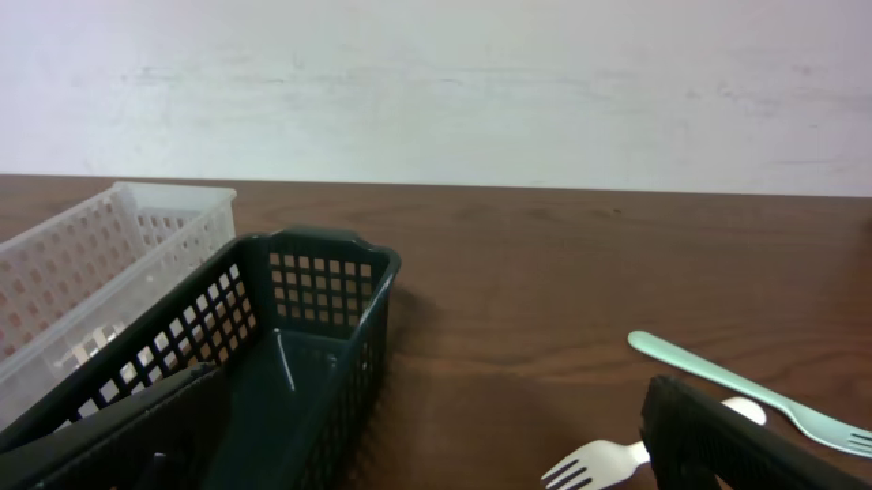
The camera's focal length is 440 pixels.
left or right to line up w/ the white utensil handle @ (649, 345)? Right, I think.
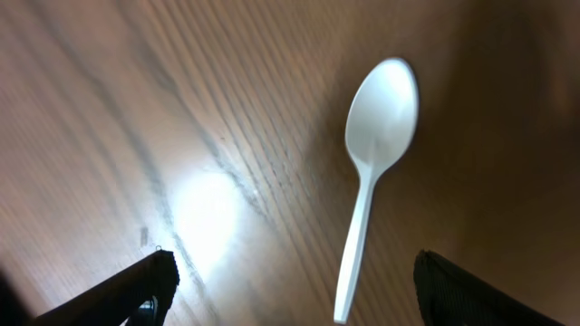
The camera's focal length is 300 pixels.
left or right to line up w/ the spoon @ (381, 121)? Right, I think.
